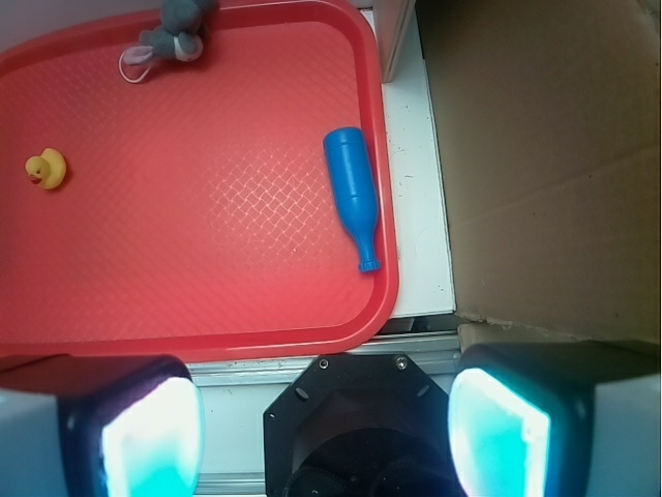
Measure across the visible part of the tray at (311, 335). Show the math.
Actual size ≈ 26.0 cm
Opposite edges: (195, 63), (199, 362)
Apparent size = √((199 − 195)² + (362 − 63)²) = 299 px
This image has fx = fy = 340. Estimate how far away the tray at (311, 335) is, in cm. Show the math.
Distance from the camera = focal length × actual size ÷ apparent size = 340 × 26.0 ÷ 299 = 29.6 cm
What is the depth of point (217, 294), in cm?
28.6
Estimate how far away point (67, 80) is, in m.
0.295
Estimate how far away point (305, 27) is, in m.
0.302
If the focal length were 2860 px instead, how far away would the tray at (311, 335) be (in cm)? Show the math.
Distance from the camera = focal length × actual size ÷ apparent size = 2860 × 26.0 ÷ 299 = 248.7 cm
